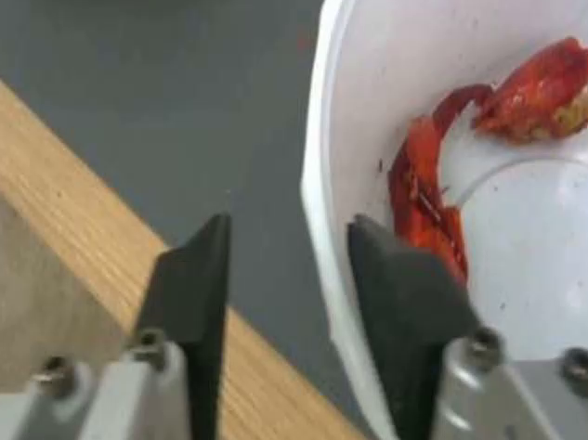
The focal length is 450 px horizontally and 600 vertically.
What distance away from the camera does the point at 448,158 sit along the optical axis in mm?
212

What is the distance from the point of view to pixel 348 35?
14.3 cm

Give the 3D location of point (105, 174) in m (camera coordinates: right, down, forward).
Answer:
(-0.105, -0.019, 0.243)

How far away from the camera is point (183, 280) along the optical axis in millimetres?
99

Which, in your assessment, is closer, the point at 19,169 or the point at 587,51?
the point at 587,51

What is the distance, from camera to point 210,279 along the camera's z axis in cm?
9.9

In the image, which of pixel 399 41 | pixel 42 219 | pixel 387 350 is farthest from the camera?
pixel 42 219

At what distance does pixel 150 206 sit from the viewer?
23.5 centimetres

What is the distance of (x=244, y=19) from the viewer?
28.4 centimetres

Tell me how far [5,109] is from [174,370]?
0.829ft

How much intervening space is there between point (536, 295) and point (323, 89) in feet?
0.410

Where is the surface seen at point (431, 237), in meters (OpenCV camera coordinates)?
(0.053, 0.005, 0.181)

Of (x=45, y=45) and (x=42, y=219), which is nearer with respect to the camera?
(x=42, y=219)

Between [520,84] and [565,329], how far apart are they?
0.087 m

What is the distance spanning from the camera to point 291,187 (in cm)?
23.6

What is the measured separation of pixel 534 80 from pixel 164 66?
7.75 inches

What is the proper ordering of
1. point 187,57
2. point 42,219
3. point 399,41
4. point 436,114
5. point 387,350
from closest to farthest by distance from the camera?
point 387,350
point 399,41
point 436,114
point 42,219
point 187,57

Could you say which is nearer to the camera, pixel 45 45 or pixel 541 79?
pixel 541 79

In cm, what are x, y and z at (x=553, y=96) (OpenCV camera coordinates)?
(11.7, -4.2, 21.7)

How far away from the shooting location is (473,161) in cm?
21.3

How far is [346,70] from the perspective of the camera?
0.478 ft

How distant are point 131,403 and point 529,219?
18.9cm

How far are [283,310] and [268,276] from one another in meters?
0.015
